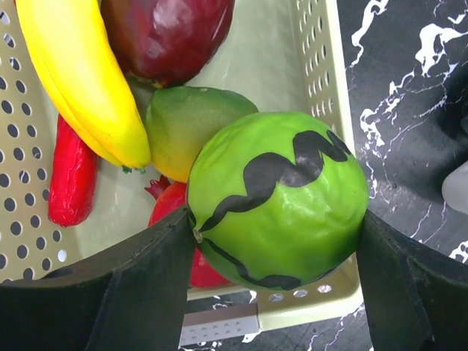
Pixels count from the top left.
(1) Would `dist(the red chili seen at (73, 179)) > dist(the green melon seen at (269, 179))` evaluate to true, with dist measured from the camera?
Solution: Yes
(2) To centre the banana seen at (76, 76), which direction would be productive to pan, right or left?
Solution: Left
(3) If the arm was aimed at the dark red fruit seen at (169, 28) but stopped at the red chili seen at (73, 179), on which side of its target did it miss, left or right?
Solution: Left
(4) Tapping the yellow-green mango seen at (187, 120) on its right side as the camera sees it: will that move the yellow-green mango seen at (187, 120) away from the green melon seen at (269, 179)?
Solution: Yes
(5) Splitting the image with a vertical line between the green melon seen at (269, 179) and the yellow-green mango seen at (187, 120), is the green melon seen at (269, 179) in the right or left part?
Solution: Right
